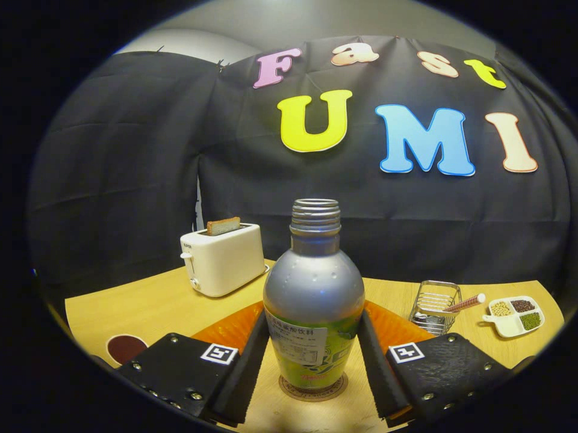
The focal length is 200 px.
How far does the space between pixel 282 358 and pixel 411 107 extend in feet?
2.471

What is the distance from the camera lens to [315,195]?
0.650 m

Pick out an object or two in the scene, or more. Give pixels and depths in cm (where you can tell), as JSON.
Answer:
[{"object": "coaster", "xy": [312, 388]}, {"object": "little wire rack", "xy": [435, 306]}, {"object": "toaster", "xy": [223, 258], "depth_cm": 43.9}, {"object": "small dish", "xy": [515, 316]}, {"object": "bottle", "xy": [313, 300], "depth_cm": 8.9}, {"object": "table", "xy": [154, 306]}]

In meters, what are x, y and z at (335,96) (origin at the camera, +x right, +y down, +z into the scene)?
(0.149, -0.508, 0.581)

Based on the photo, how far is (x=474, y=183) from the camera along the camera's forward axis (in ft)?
1.254

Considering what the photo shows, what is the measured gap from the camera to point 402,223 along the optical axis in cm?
51.3

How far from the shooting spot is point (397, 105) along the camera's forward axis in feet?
1.569

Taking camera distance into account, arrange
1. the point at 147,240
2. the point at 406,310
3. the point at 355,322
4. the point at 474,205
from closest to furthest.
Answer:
the point at 355,322, the point at 406,310, the point at 474,205, the point at 147,240

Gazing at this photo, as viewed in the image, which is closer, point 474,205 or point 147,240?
point 474,205

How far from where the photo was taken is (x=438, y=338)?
56 millimetres

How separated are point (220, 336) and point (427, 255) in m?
0.601

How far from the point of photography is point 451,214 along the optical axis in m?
0.430

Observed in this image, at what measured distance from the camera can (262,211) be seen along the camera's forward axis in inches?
30.11

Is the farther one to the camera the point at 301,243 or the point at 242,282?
the point at 242,282

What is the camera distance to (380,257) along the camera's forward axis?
21.82 inches

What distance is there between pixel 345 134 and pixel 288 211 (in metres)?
0.368

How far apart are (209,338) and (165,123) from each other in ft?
3.581

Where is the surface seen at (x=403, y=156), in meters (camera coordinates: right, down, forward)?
(0.336, -0.213, 0.494)
